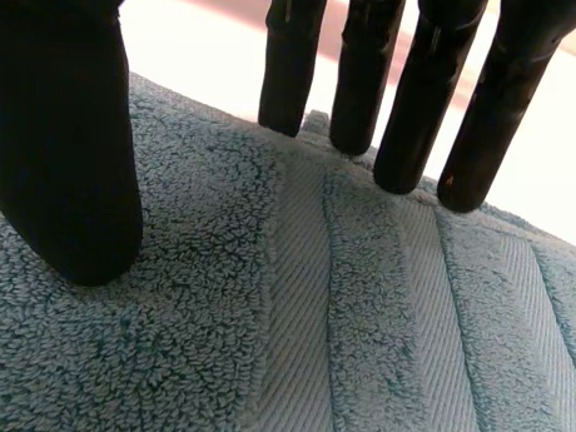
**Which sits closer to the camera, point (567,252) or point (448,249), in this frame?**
point (448,249)

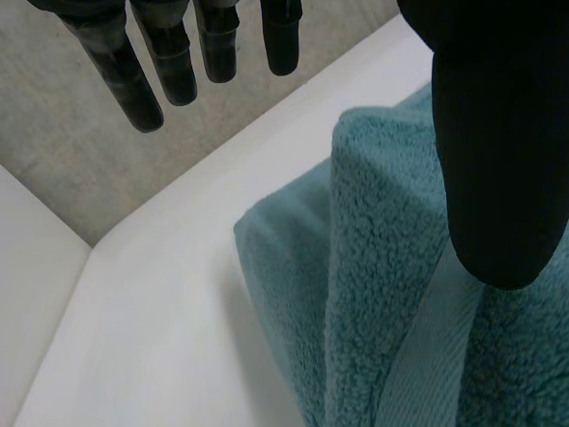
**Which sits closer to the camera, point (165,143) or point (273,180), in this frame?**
point (273,180)

